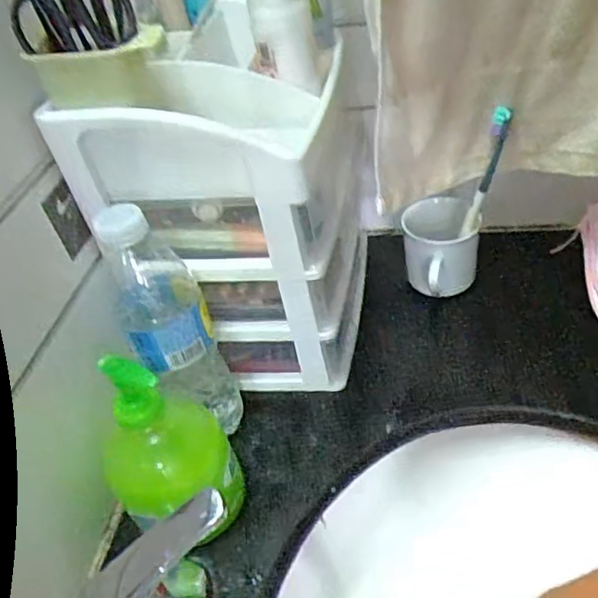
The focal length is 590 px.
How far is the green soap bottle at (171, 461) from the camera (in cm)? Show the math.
Endpoints: (113, 355), (202, 544)
True size ≈ 14.2 cm
Apparent size = sqrt((202 - 113)^2 + (544 - 355)^2) = 209 px
Depth = focal length * true size / apparent size = 590 * 14.2 / 209 = 40.1 cm
